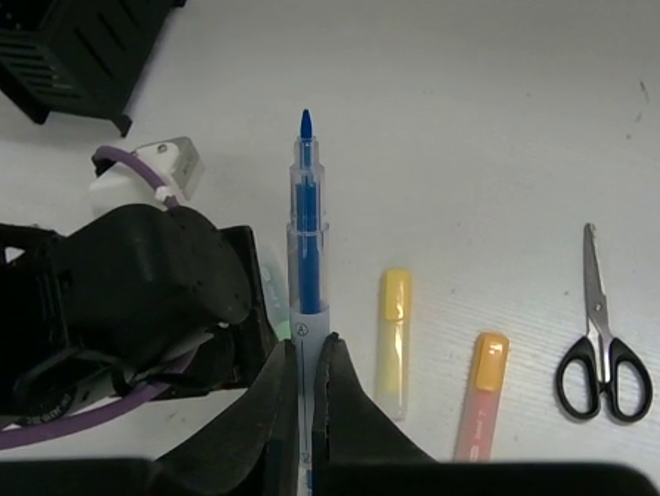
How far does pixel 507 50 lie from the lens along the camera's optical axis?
548mm

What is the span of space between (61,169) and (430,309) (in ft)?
1.264

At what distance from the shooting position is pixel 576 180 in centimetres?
48.5

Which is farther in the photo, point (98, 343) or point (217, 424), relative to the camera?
point (98, 343)

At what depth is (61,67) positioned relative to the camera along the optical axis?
19.72 inches

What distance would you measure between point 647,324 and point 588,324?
0.043m

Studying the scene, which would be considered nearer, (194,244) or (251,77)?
(194,244)

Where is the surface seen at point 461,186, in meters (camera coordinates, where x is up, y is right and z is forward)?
(0.052, 0.112, 0.500)

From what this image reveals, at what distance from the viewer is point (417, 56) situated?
56.2cm

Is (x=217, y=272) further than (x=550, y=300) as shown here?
No

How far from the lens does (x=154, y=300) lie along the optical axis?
21.1 centimetres

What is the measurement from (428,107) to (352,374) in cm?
45.8

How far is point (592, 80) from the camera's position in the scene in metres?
0.521

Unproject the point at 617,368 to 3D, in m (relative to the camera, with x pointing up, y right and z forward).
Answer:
(-0.088, 0.210, 0.417)

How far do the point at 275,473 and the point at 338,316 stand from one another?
40.3 centimetres

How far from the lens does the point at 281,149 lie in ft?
1.787

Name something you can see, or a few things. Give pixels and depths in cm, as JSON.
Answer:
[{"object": "orange marker", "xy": [482, 390], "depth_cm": 41.6}, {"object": "blue pen", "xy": [304, 214], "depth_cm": 13.3}]

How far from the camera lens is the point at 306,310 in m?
0.135
